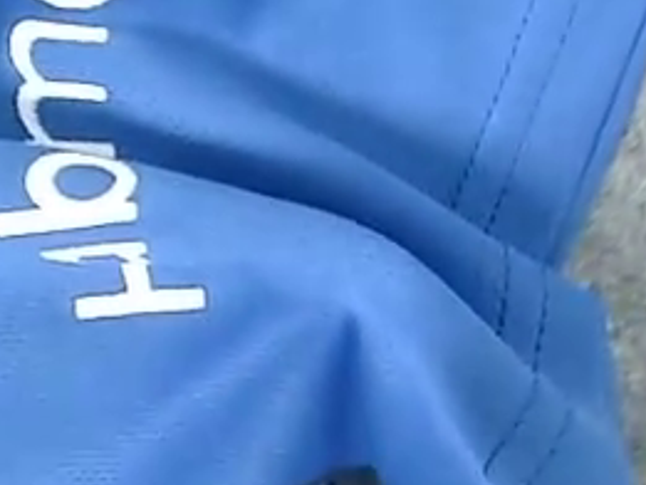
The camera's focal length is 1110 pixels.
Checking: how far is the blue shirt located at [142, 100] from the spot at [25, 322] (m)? 0.036m
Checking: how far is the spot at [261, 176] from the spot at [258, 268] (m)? 0.016m
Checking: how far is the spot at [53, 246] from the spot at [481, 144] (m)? 0.064m
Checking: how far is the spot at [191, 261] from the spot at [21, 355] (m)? 0.028m
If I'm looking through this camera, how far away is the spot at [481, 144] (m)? 0.170m
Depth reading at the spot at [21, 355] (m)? 0.164m
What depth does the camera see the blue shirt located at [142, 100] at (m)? 0.166m
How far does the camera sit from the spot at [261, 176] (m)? 0.167m
